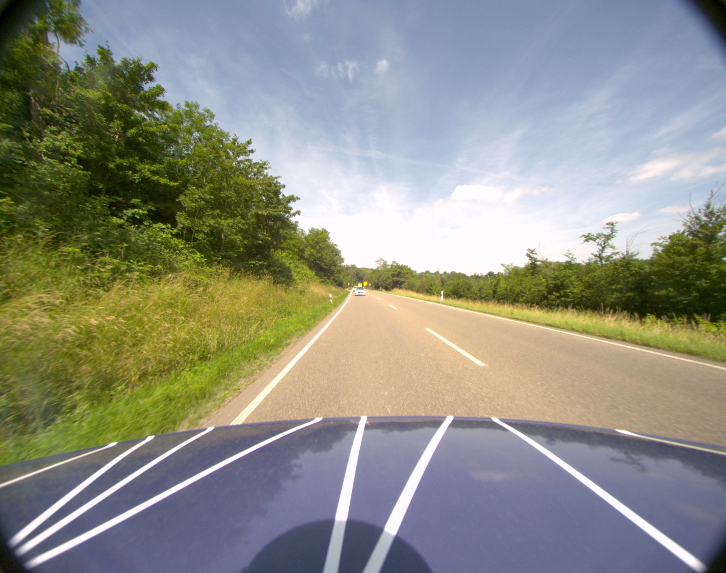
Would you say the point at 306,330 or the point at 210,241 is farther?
the point at 210,241

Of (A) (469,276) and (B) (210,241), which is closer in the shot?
(B) (210,241)

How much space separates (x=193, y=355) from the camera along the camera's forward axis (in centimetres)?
588

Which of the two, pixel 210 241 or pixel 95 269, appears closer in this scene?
pixel 95 269

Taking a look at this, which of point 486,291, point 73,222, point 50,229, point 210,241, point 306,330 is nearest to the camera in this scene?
point 50,229

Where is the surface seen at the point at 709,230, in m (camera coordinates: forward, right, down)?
(14.37, 19.42, -3.34)

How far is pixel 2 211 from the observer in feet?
18.4

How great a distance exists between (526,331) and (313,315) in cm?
965

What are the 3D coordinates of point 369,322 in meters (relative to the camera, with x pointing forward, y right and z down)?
(12.06, 0.24, 1.55)

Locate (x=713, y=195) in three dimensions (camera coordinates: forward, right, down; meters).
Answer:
(14.65, 20.04, -5.38)

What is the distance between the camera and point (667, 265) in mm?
14634

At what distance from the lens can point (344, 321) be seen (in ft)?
39.9

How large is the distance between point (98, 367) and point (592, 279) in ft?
94.6

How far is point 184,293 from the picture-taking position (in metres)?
7.71

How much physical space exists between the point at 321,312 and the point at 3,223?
1224 cm

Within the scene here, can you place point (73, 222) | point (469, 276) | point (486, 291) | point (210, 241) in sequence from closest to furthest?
point (73, 222), point (210, 241), point (486, 291), point (469, 276)

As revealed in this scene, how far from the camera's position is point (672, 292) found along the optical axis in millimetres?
15858

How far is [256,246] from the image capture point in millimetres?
17800

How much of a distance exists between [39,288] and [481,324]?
1258 centimetres

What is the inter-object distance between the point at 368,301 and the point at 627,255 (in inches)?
823

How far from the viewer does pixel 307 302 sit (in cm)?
2043

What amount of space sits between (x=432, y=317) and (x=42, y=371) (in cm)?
1247

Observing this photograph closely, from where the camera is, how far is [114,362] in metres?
4.35
